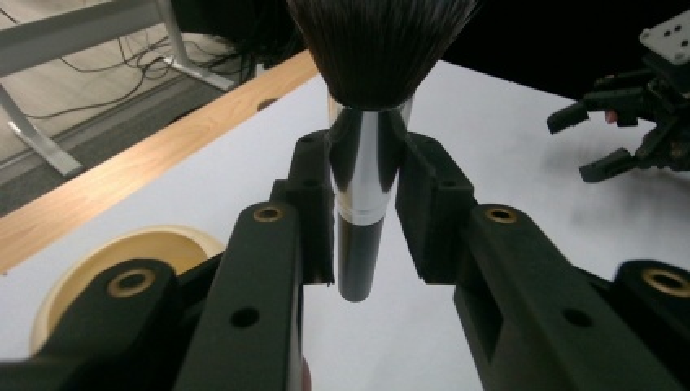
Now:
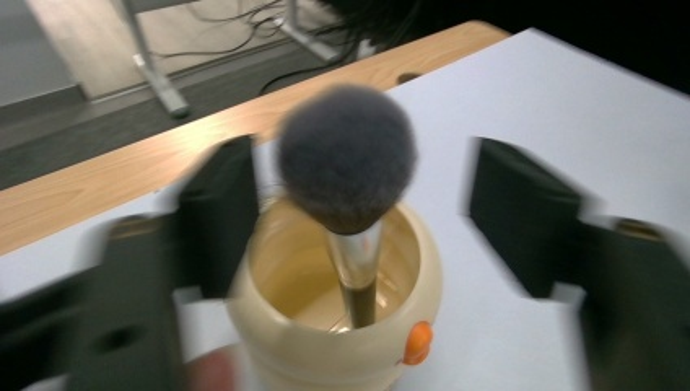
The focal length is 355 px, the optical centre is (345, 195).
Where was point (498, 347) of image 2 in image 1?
[344, 330]
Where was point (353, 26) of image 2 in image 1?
[246, 52]
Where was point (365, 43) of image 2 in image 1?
[260, 66]
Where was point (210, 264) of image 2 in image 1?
on the gripper
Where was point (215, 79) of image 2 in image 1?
[110, 130]
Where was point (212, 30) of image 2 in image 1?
[97, 80]
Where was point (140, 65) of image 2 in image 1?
[19, 132]
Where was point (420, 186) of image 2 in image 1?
hidden
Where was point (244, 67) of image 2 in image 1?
[140, 113]
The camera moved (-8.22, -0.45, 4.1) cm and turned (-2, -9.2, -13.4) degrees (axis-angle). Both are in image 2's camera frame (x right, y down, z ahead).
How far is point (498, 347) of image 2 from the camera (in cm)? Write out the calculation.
Match in image 1: (344, 330)
Lens distortion: small
Corrected for the turn = (344, 330) rotated by (2, 9.2, 13.4) degrees = (371, 320)
Disparity in x = 371 − 498 = -127 px
Pixels from centre = 371 − 345 = 26 px
Depth = (focal length × move right − pixels from centre × move ahead) ÷ disparity = (355 × (-8.22) − 26 × 4.1) ÷ (-127) = (-2918.1 − 106.6) ÷ (-127) = -3024.7 ÷ (-127) = 23.8 cm
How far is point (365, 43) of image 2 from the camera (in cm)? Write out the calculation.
Match in image 1: (260, 66)
Lens distortion: small
Corrected for the turn = (260, 66) rotated by (2, 9.2, 13.4) degrees = (350, 45)
Disparity in x = 350 − 365 = -15 px
Pixels from centre = 350 − 345 = 5 px
Depth = (focal length × move right − pixels from centre × move ahead) ÷ disparity = (355 × (-8.22) − 5 × 4.1) ÷ (-15) = (-2918.1 − 20.5) ÷ (-15) = -2938.6 ÷ (-15) = 195.9 cm
